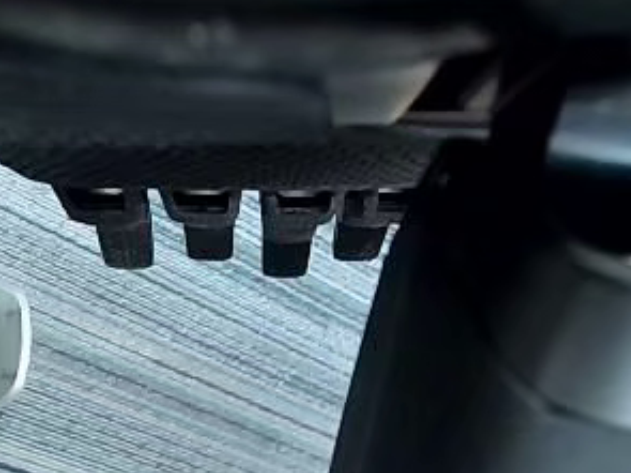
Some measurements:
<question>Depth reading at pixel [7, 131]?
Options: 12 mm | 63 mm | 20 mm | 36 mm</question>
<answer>63 mm</answer>
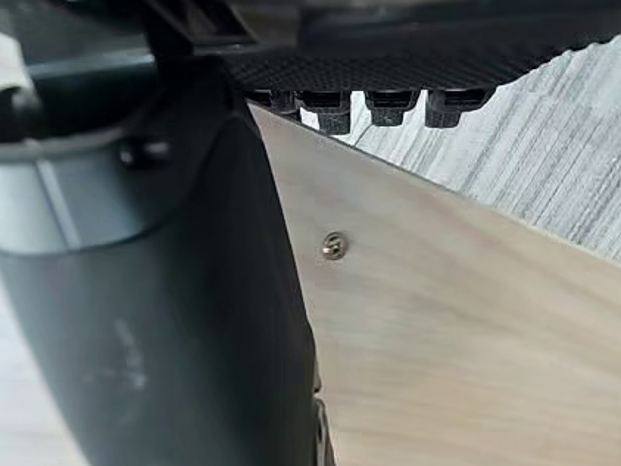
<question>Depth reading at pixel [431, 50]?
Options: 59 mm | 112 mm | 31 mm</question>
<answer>59 mm</answer>
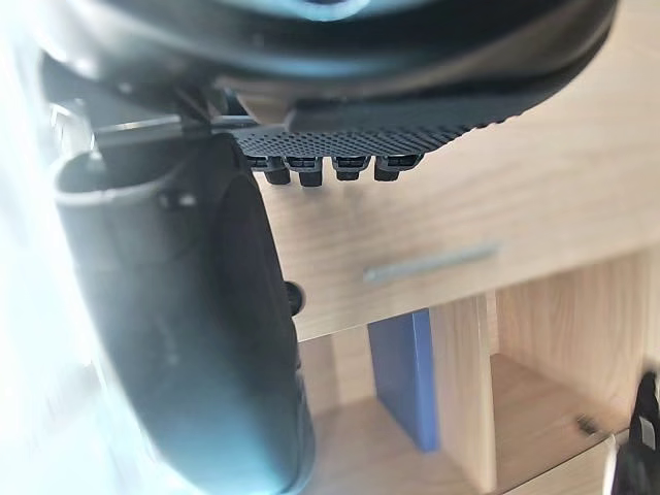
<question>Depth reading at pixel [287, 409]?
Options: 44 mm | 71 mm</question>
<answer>71 mm</answer>
